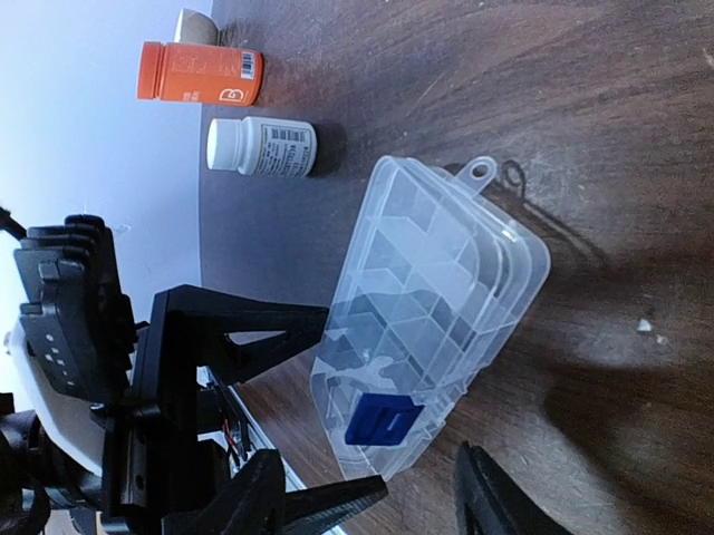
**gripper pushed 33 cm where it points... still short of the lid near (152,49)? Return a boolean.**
false

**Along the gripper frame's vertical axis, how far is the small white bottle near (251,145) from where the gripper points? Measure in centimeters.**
up by 7 cm

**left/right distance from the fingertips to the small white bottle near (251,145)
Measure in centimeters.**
left by 6 cm

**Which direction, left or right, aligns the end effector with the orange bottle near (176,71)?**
left

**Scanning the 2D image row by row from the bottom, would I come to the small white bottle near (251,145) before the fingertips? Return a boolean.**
false

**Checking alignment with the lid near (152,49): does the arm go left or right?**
left

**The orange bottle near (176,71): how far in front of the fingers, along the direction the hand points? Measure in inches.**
roughly 9 in

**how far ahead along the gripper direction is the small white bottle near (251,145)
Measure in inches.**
roughly 5 in

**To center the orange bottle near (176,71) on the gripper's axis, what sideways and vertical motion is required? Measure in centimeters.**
left by 15 cm and up by 13 cm

